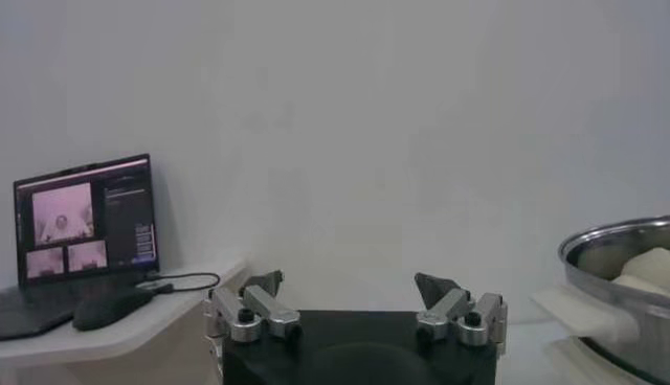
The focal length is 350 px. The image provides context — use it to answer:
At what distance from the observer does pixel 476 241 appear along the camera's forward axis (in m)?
0.651

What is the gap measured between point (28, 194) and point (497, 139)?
102.3 cm

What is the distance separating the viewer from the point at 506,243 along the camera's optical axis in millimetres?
642

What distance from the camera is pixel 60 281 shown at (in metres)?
0.751

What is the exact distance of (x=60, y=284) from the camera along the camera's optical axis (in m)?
0.726

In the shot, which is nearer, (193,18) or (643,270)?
(643,270)

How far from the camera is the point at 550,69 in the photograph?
613 millimetres

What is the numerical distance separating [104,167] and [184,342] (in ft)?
1.399

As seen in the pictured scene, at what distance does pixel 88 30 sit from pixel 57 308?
23.45 inches

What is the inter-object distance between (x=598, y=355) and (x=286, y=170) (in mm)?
555

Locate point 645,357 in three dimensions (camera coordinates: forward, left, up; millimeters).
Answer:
(266, -240, -127)

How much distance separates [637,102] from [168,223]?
0.934 meters

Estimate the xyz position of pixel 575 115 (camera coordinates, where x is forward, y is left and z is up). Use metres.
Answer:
(0.610, -0.427, 0.140)

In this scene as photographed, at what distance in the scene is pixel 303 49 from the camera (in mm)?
683

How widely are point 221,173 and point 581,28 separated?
72.9cm

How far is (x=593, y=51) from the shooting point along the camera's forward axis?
1.968 ft

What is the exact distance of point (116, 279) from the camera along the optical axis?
674 mm

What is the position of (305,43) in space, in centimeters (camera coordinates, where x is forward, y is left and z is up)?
(68.2, 6.3, 29.9)

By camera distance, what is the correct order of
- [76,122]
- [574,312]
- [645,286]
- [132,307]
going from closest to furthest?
1. [574,312]
2. [645,286]
3. [132,307]
4. [76,122]

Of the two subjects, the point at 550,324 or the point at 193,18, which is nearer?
the point at 550,324

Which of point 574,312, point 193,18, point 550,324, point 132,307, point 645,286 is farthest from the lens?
point 193,18

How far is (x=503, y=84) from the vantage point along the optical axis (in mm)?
627

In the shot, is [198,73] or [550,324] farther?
[198,73]
